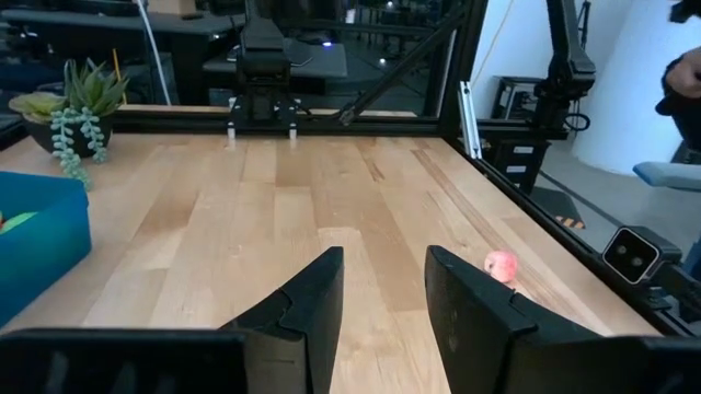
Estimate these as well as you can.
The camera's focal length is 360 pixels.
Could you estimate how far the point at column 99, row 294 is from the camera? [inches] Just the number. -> 11
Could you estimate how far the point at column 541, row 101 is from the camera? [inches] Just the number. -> 30
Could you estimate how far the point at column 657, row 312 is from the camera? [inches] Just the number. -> 13
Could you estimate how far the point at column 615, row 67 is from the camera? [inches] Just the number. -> 111
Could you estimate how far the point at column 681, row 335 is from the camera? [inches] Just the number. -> 12
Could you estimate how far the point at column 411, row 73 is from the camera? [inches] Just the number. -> 27
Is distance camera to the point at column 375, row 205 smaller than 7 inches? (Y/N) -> N
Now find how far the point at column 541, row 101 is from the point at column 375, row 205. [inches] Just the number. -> 21
